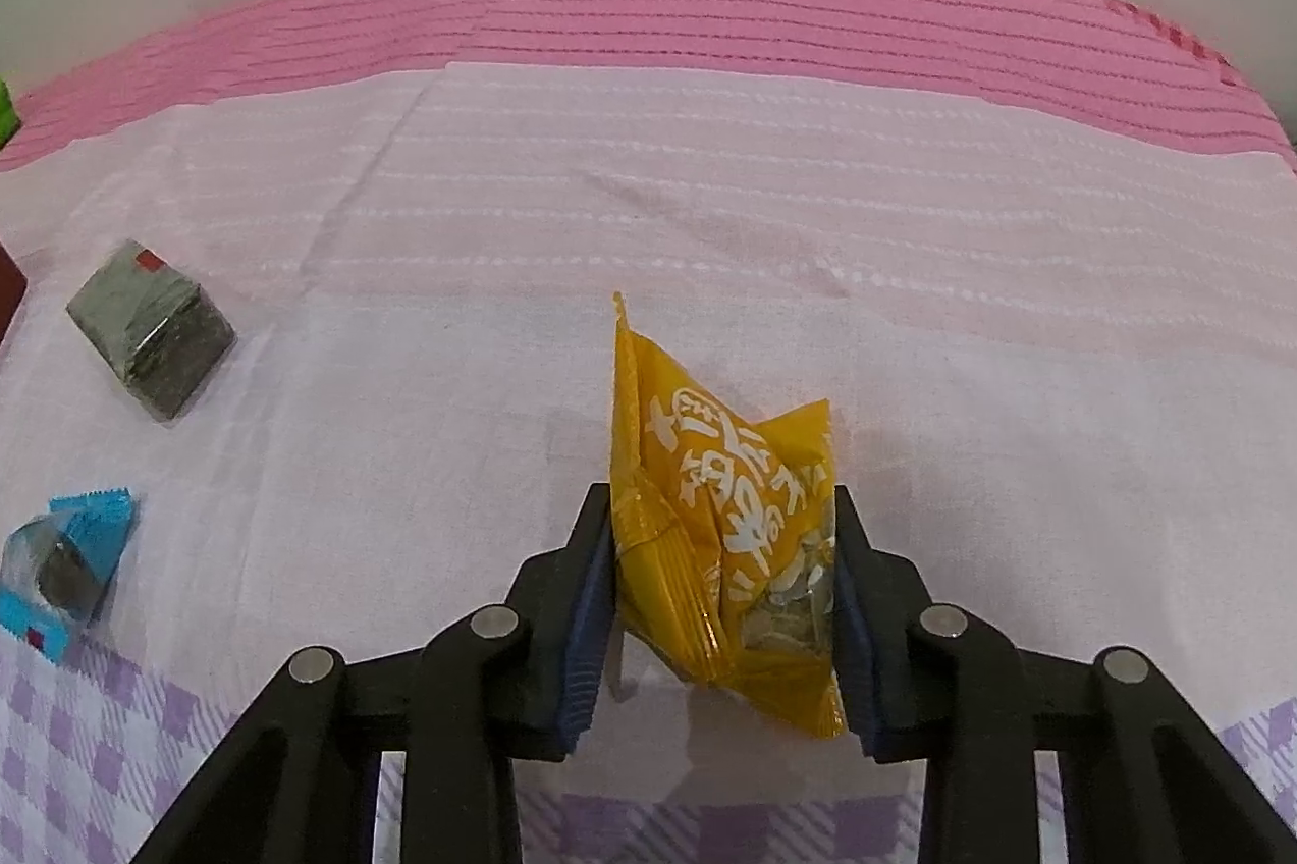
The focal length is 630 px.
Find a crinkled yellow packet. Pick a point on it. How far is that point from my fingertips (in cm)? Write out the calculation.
Where the fingertips would meet: at (722, 518), depth ~ 12.9 cm
Crinkled yellow packet: at (724, 526), depth ~ 8.7 cm
Ahead = object depth - fingertip depth = 8.7 - 12.9 = -4.2 cm
Right of the fingertips ~ 0.0 cm
Down from the fingertips ~ -1.1 cm
Total distance = sqrt(ahead**2 + right**2 + down**2) = sqrt((-4.2)**2 + 0.0**2 + (-1.1)**2) = 4.3 cm
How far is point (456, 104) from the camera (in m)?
0.215
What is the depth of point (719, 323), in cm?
15.8
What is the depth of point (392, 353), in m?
0.146
